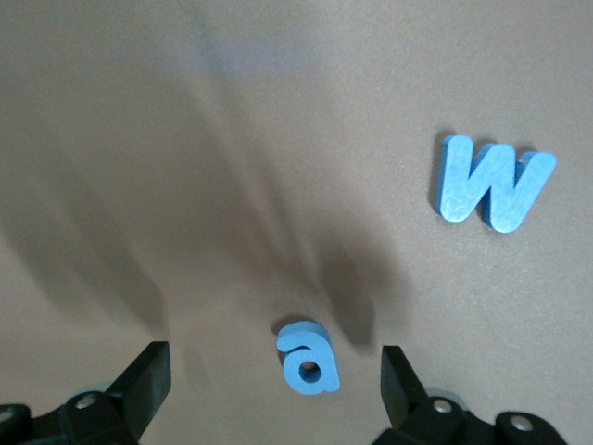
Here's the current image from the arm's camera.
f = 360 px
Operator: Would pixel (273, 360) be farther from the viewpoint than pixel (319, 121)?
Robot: Yes.
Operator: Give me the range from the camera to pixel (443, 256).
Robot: About 14.5 cm.
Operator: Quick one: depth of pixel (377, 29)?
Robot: About 12.5 cm.
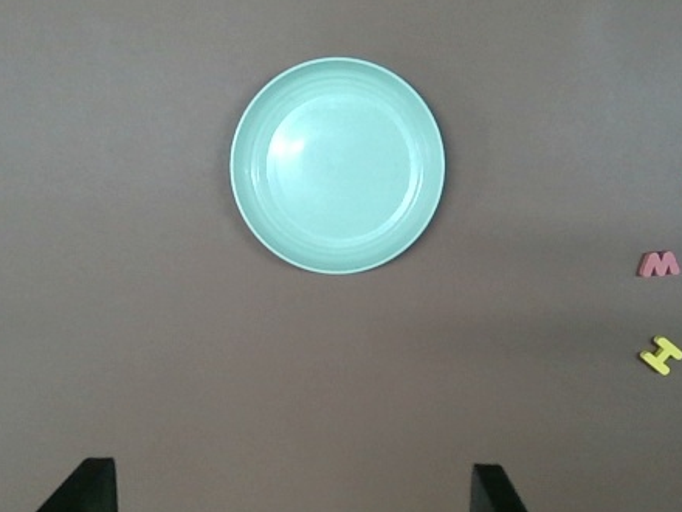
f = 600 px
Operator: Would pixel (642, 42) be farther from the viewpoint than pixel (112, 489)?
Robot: Yes.
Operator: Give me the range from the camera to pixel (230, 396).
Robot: About 61.9 cm.
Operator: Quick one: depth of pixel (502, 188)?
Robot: About 58.7 cm.
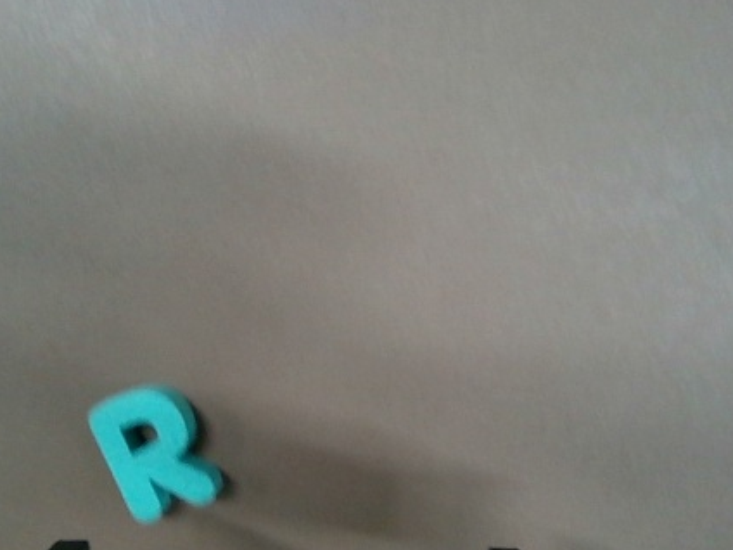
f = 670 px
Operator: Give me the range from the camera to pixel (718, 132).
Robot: About 16.1 cm.
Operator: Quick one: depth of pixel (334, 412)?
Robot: About 17.3 cm.
